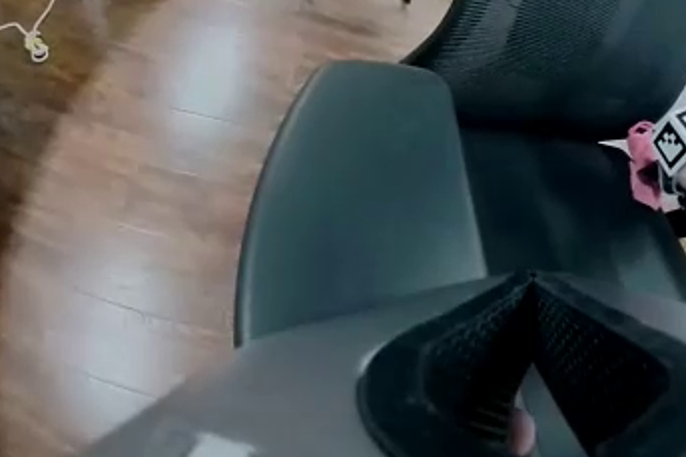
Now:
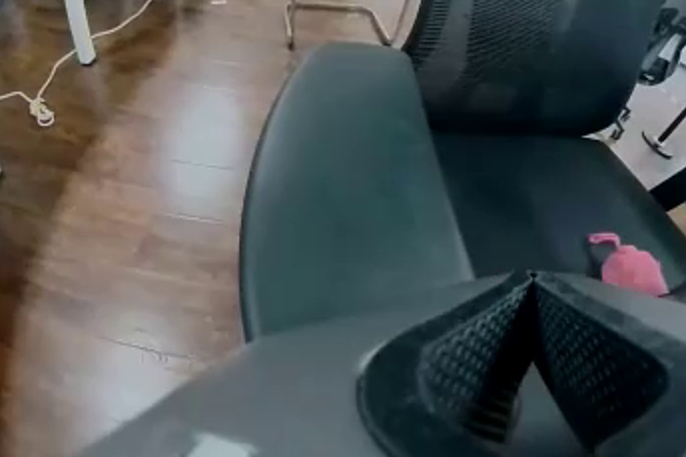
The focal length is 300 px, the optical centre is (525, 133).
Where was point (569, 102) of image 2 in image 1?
[604, 106]
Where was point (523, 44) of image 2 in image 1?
[570, 41]
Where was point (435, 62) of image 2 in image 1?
[469, 50]
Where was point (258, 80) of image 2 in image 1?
[266, 24]
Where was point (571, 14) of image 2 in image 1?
[628, 14]
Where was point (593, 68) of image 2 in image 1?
[640, 70]
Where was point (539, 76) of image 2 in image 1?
[580, 77]
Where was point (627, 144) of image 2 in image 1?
hidden
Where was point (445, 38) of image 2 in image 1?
[485, 24]
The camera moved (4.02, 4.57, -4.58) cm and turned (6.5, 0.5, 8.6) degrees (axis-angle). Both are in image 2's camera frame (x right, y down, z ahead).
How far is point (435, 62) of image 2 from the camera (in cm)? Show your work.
Match in image 1: (469, 50)
Lens distortion: small
Without the rotation = (469, 50) rotated by (-6.5, -0.5, -8.6) degrees = (459, 95)
Shift in y = 95 - 62 = 33 px
Pixels from centre = 95 - 133 = -38 px
Depth = (focal length * move down - pixels from centre * move ahead) / shift = (300 * 4.57 - (-38) * (-4.58)) / 33 = (1371 - 174.04) / 33 = 1196.96 / 33 = 36.3 cm
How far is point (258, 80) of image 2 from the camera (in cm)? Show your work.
Match in image 1: (266, 24)
Lens distortion: too large to triangulate
Depth by eye ~ 85.3 cm
